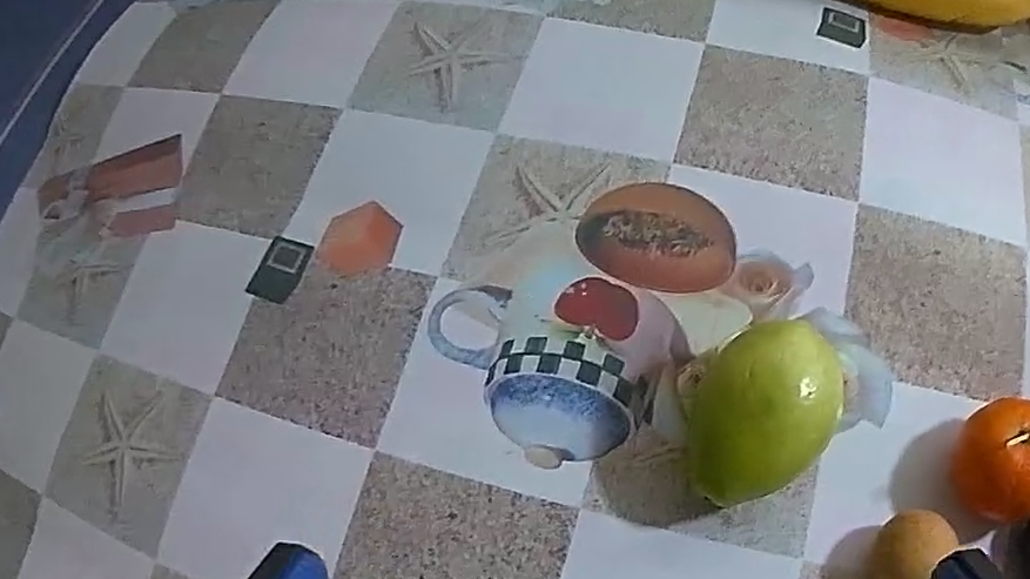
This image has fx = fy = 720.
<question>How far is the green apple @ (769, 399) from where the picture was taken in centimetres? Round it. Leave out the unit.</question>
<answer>18</answer>
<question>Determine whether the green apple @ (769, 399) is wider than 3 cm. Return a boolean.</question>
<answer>true</answer>
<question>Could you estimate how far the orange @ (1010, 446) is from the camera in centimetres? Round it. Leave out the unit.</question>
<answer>18</answer>
